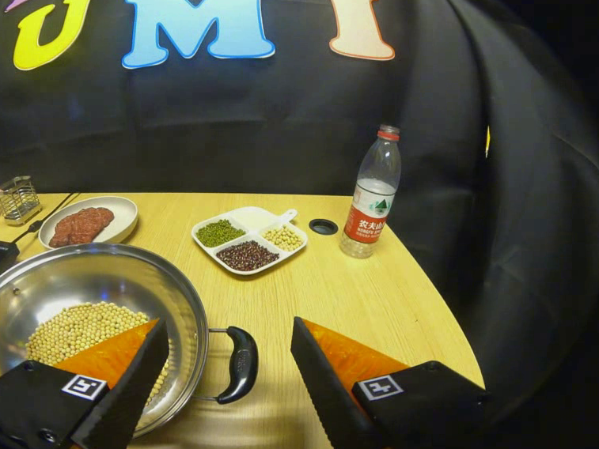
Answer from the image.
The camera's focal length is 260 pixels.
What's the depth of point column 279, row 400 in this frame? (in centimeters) 18.6 centimetres
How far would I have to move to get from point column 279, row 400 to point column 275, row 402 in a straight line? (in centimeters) 0.5 centimetres
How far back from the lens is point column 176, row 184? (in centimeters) 57.8 centimetres
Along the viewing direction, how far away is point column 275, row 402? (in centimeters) 18.4 centimetres
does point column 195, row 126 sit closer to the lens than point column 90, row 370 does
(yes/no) No
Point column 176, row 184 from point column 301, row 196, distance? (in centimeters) 32.0 centimetres
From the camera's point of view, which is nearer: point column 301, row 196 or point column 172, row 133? Point column 172, row 133
